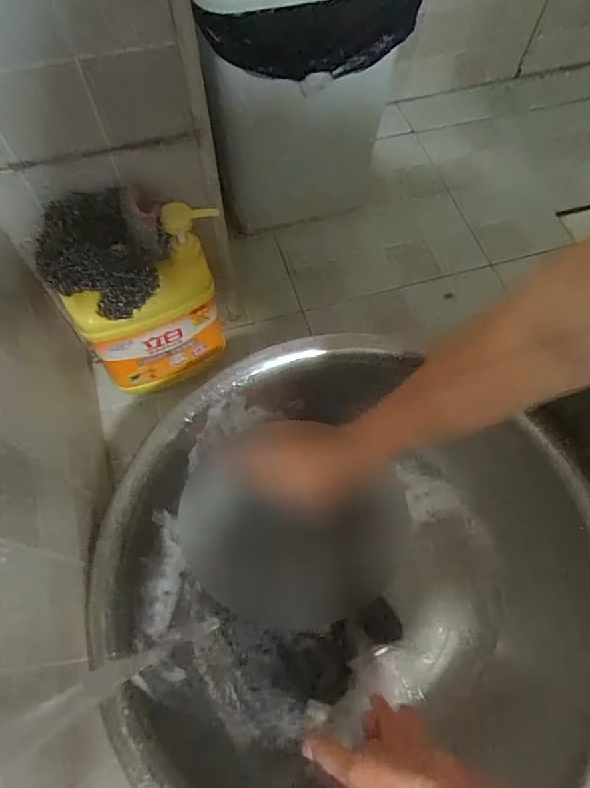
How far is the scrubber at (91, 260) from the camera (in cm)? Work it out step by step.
Edges: (111, 187), (111, 320)
Actual size ≈ 12.3 cm
Size in pixels = 320 − 187 = 133 px
Focal length ≈ 500 px
Distance = focal length × actual size / size in pixels = 500 × 12.3 / 133 = 46.2 cm
